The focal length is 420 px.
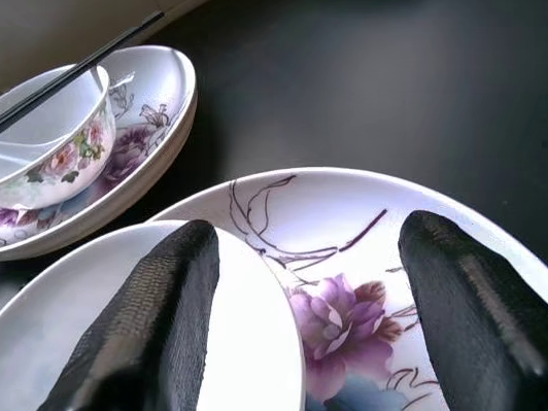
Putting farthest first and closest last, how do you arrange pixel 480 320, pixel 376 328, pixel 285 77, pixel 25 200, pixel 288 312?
1. pixel 285 77
2. pixel 25 200
3. pixel 376 328
4. pixel 288 312
5. pixel 480 320

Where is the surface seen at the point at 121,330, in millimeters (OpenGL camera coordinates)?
(-22, -18, -61)

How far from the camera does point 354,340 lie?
154 mm

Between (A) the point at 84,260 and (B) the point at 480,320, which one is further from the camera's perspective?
(A) the point at 84,260

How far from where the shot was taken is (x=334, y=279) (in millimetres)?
176

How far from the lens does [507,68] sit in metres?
0.24

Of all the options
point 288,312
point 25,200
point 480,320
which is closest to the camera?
point 480,320

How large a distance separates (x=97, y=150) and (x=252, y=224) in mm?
129

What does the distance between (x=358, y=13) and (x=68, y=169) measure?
0.836 feet

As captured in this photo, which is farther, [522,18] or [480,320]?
[522,18]

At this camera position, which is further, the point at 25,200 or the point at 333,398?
the point at 25,200

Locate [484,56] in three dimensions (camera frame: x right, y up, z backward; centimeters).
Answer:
(13.0, 9.2, -25.6)

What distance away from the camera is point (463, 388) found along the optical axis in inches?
2.81

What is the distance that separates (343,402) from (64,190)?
0.702ft

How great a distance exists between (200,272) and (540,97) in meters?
0.22

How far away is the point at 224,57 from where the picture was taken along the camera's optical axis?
0.36 meters

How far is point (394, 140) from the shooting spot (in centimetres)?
23.1

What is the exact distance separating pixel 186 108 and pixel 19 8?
260mm

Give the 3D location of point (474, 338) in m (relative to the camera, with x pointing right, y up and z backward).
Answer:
(0.032, -0.022, -0.067)

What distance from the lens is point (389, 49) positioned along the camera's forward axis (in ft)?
0.96

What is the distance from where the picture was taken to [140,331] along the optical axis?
60mm

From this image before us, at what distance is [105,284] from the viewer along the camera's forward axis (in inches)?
6.96

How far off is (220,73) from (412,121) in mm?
173
